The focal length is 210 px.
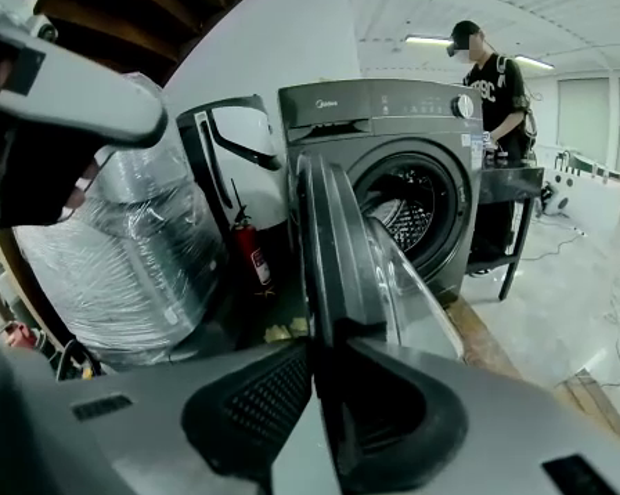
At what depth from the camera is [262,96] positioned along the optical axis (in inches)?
53.85

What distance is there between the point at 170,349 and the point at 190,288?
210mm

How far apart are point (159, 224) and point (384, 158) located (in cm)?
65.1

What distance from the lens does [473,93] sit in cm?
38.6

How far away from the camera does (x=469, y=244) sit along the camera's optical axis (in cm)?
61.0

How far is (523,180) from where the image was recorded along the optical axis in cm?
61.8

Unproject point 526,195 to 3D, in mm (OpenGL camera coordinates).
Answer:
(980, 224, -646)

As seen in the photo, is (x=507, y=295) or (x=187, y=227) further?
(x=507, y=295)

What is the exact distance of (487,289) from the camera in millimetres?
1108

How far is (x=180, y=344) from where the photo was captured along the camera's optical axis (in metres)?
0.617

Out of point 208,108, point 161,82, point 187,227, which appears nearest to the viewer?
point 187,227

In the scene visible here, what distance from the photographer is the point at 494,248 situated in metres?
0.945

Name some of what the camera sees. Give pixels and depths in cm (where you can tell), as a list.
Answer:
- red fire extinguisher (256,252): 95.1 cm
- cap (465,32)

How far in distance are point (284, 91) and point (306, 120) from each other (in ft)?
0.263

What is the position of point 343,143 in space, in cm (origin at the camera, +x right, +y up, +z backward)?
(7.2, 23.2, -42.7)

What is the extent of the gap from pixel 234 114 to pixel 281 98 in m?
0.837

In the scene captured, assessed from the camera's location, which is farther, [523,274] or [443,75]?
[443,75]

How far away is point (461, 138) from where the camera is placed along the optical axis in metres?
0.437
